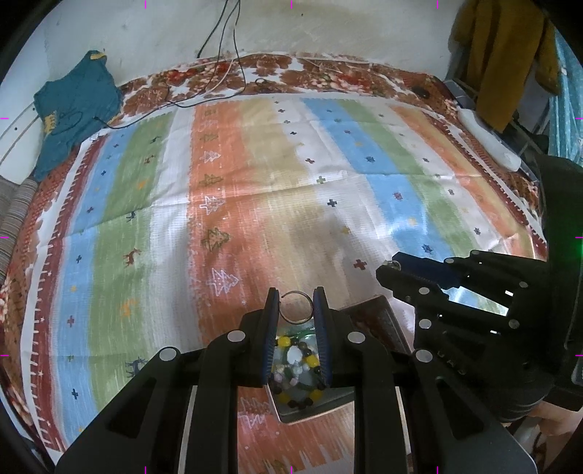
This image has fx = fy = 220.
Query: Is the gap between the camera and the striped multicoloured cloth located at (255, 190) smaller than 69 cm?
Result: Yep
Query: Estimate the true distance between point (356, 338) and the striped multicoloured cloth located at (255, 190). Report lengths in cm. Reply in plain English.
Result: Roughly 32.3 cm in a straight line.
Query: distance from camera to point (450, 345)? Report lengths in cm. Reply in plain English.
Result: Depth: 7.6 cm.
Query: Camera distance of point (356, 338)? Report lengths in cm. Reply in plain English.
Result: 7.6 cm.
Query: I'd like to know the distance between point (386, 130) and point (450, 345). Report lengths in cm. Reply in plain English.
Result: My estimate is 62.0 cm.
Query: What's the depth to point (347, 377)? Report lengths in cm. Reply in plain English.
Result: Its depth is about 6.3 cm.
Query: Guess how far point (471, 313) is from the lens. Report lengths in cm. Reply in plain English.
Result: 8.5 cm or so.
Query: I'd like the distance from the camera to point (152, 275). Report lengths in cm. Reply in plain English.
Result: About 25.8 cm.
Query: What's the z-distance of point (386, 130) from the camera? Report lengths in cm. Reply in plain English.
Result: It's roughly 54.5 cm from the lens.
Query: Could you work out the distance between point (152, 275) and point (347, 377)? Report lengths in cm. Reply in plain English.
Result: The distance is about 28.8 cm.
